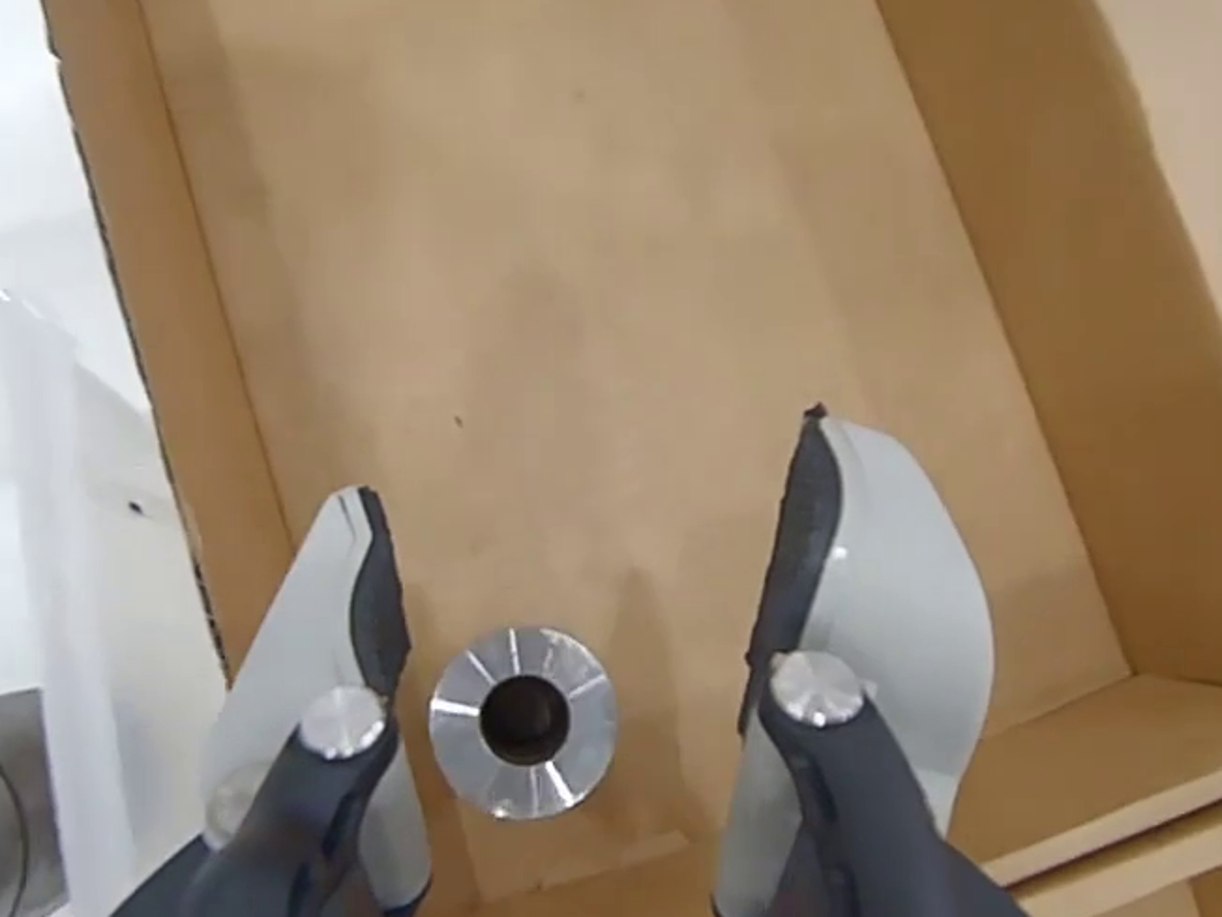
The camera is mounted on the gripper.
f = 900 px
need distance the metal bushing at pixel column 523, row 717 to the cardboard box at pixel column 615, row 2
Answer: about 197 mm
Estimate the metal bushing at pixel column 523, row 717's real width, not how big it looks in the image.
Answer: about 37 mm
